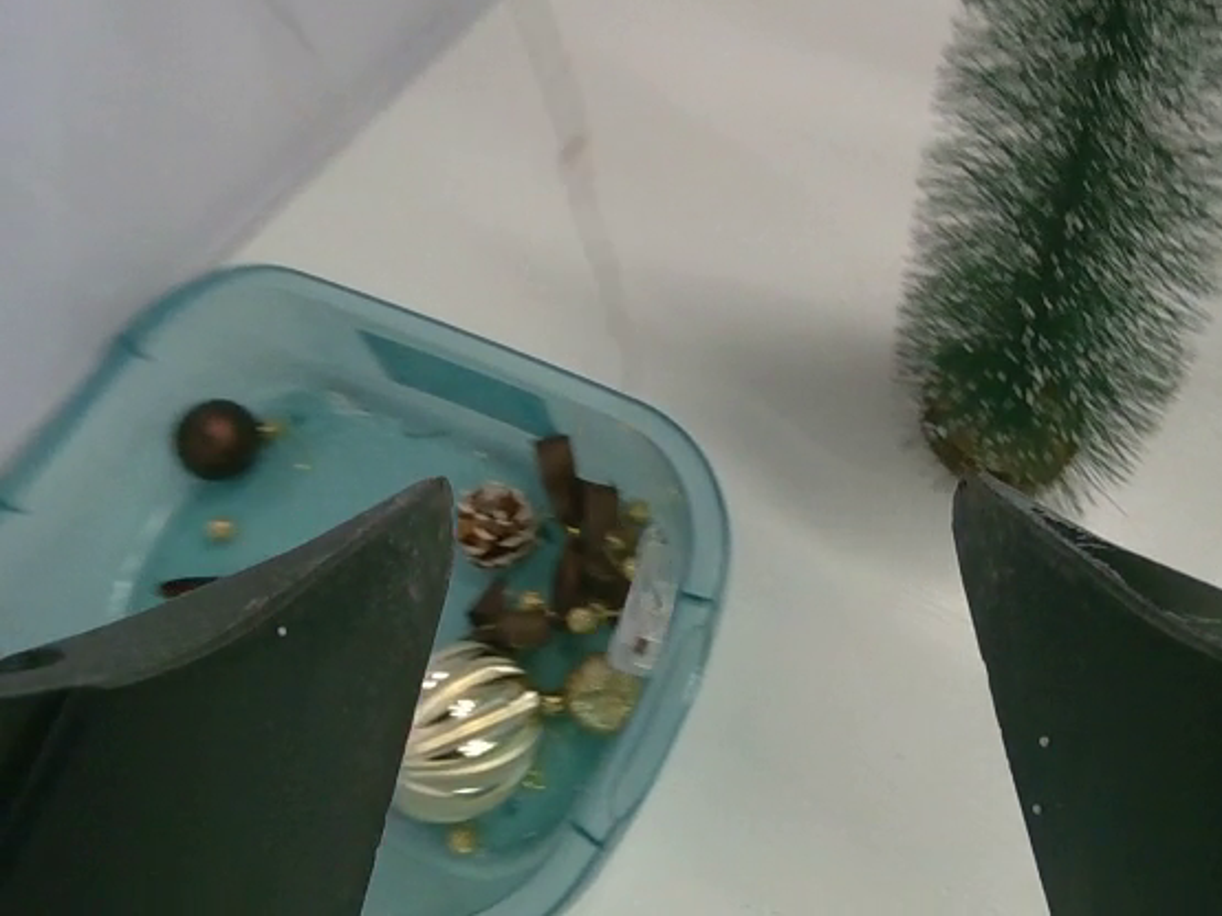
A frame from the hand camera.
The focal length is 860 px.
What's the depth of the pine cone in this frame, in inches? About 17.6 inches
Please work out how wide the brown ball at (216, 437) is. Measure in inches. About 1.8 inches
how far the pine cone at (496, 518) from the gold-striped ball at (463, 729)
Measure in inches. About 4.4 inches
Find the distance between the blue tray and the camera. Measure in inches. About 18.4 inches
